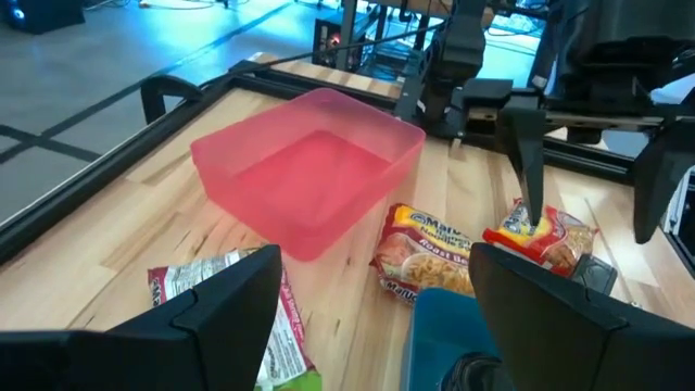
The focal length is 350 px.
The vertical direction in the picture that takes the pink container at (300, 166) to the snack packet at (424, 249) is down.
In the frame, the pink container at (300, 166) relative to the snack packet is on the left.
